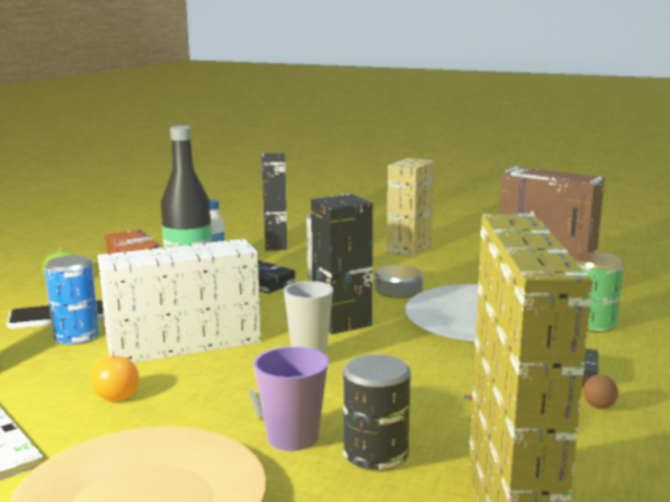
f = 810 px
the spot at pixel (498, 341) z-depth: 72.0 centimetres.
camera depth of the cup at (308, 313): 109.9 centimetres.
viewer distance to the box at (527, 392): 64.7 centimetres.
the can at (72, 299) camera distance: 118.9 centimetres.
